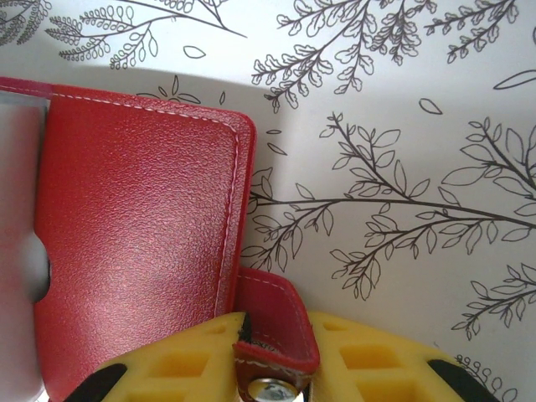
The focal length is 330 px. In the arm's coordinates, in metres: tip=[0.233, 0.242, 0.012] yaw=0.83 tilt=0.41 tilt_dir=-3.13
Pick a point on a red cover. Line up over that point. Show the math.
Red cover: at (143, 235)
Going straight down, the gripper lands at: (274, 325)
Offset right in the picture ≈ -0.032 m
Offset up in the picture ≈ 0.028 m
Picture right, in the arm's axes = (cos(yaw), sin(yaw)) = (cos(0.83), sin(0.83)) = (0.675, 0.738)
Picture up, in the arm's axes = (-sin(yaw), cos(yaw)) = (-0.738, 0.675)
Move = offset right × picture right + offset up × picture up = -0.032 × (0.675, 0.738) + 0.028 × (-0.738, 0.675) = (-0.042, -0.005) m
New position = tip + move = (0.233, 0.242) + (-0.042, -0.005) = (0.191, 0.237) m
Distance to move = √((-0.042)² + (-0.005)²) = 0.042 m
Lined up before moving (within 0.02 m)? 0.042 ≥ 0.02, so no
